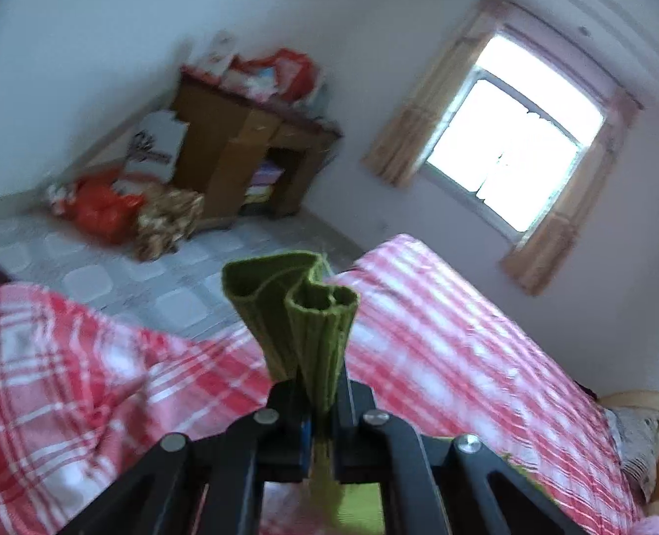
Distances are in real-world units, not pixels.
Point column 336, row 263 and point column 156, row 423 are 188.2 cm apart.
The vector from point column 437, row 124 to point column 118, row 403 has a length of 210.3 cm.
As the crow flies, point column 192, row 417 to point column 320, row 325 is 21.3 cm.
From the lens, point column 118, row 403 is about 18.4 cm away.
